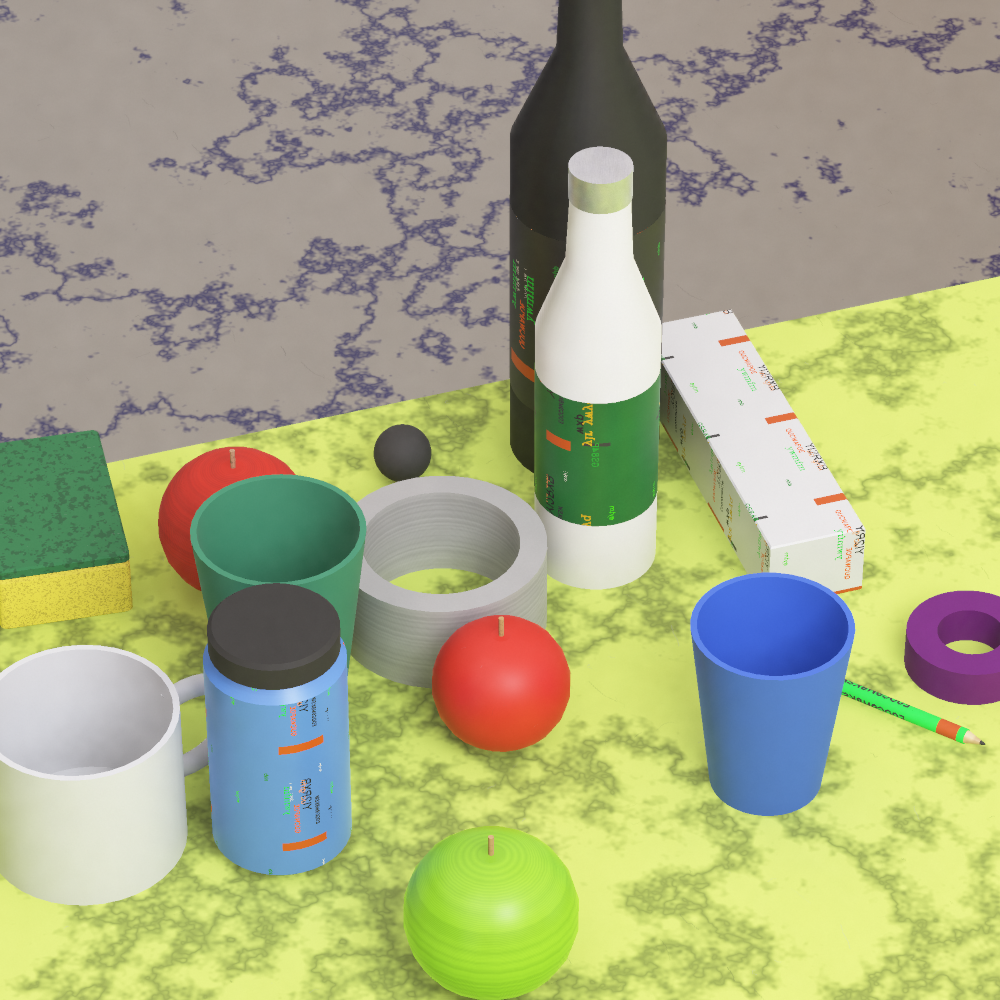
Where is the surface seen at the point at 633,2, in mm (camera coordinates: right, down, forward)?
(121, -452, 4126)

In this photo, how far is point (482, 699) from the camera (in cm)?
208.7

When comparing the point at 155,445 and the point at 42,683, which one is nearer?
the point at 42,683

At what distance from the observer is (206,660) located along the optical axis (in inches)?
79.05

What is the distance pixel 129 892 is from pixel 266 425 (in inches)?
63.59

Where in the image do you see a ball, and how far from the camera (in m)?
(402,452), 2.260 m

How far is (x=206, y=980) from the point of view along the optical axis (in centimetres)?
200.9

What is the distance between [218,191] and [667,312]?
0.42m

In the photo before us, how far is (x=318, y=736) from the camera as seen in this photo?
2007mm

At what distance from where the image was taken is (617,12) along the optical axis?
2.13 m

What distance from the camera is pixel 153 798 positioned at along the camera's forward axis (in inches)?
79.74

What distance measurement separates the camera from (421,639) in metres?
2.14

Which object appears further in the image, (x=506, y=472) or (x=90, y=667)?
(x=506, y=472)

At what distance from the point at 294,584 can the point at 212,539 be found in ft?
0.23

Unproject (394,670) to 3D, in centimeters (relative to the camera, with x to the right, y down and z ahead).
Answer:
(-5.0, 8.1, 215.8)

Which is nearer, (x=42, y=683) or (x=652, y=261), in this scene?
(x=42, y=683)

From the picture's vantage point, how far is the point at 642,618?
2199 millimetres

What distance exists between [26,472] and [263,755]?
0.28 meters
